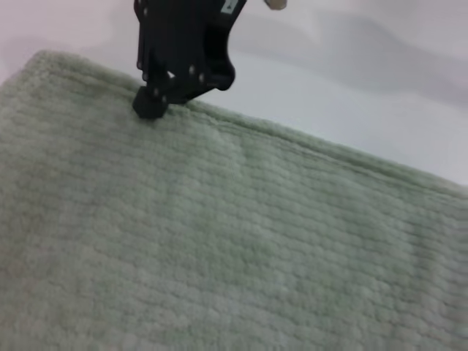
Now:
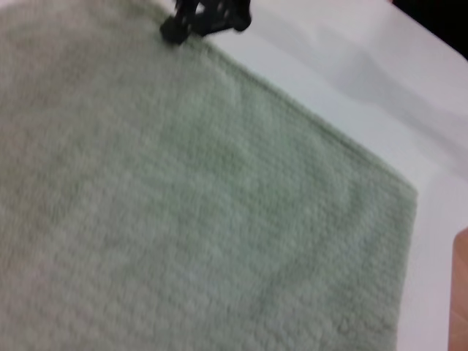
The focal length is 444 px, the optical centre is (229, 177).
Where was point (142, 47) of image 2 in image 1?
[109, 140]
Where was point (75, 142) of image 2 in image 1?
[57, 319]
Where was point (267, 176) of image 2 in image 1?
[303, 261]
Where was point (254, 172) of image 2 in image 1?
[285, 262]
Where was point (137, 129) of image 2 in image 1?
[128, 262]
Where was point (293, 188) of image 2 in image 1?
[339, 264]
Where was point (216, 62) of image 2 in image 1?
[202, 122]
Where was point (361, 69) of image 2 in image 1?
[376, 49]
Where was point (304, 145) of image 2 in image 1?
[336, 193]
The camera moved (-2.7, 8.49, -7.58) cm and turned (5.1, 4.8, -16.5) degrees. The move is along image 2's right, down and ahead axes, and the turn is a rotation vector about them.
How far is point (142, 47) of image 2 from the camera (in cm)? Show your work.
In image 1: (109, 140)
Lens distortion: small
Without the rotation = (109, 140) rotated by (-5.1, -4.8, 16.5) degrees = (80, 140)
Shift in y = 140 - 47 = 93 px
Pixels from centre = 140 - 177 = -37 px
Depth = (focal length * move down - pixels from centre * move ahead) / shift = (444 * 8.49 - (-37) * (-7.58)) / 93 = (3769.56 - 280.46) / 93 = 3489.1 / 93 = 37.5 cm
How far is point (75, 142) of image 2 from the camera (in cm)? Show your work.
In image 1: (57, 319)
Lens distortion: small
Without the rotation = (57, 319) rotated by (-5.1, -4.8, 16.5) degrees = (-35, 305)
Shift in y = 305 - 142 = 163 px
Pixels from centre = 305 - 177 = 128 px
Depth = (focal length * move down - pixels from centre * move ahead) / shift = (444 * 8.49 - 128 * (-7.58)) / 163 = (3769.56 - (-970.24)) / 163 = 4739.8 / 163 = 29.1 cm
